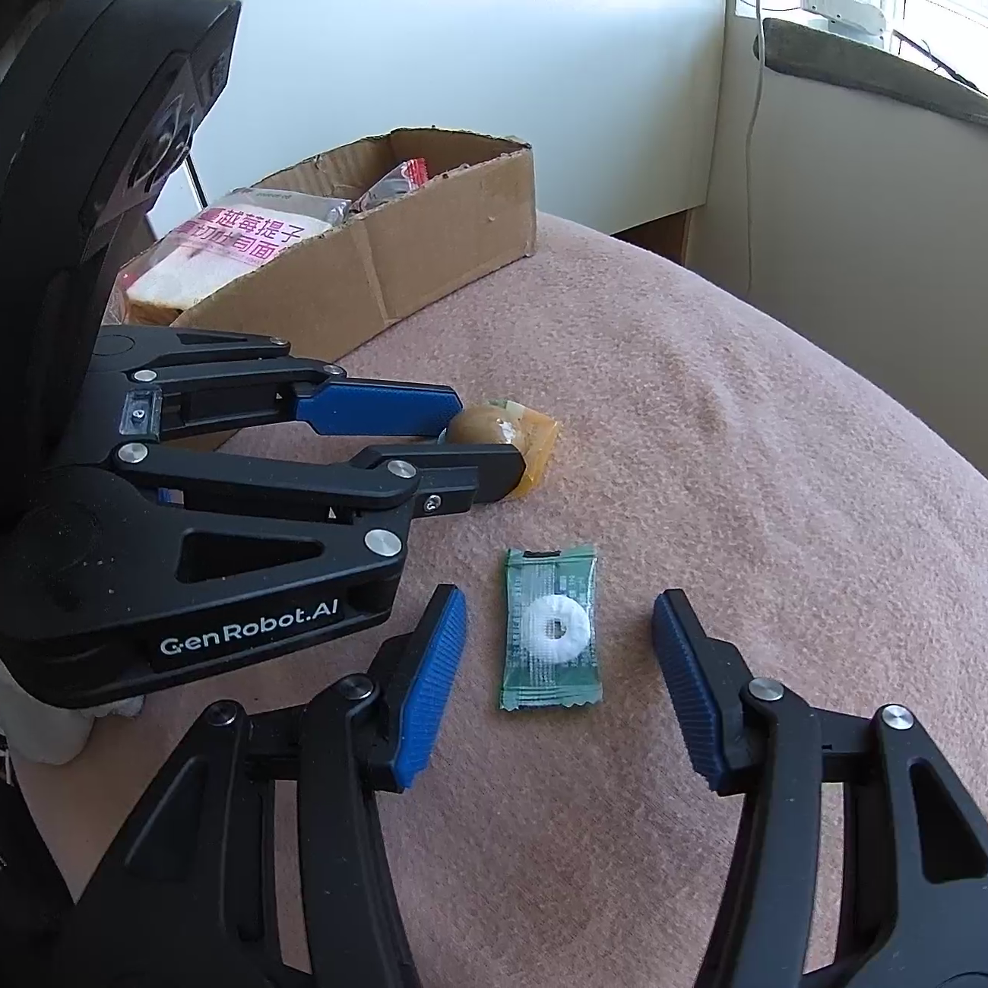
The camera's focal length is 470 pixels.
After mirroring the image top-to-bottom, is the cardboard box at pixel <342, 286> on the left or right side?
[A] left
[B] right
A
To centre the cardboard box at pixel <342, 286> in the shot, which way should the camera pan, left or right?
[A] left
[B] right
A
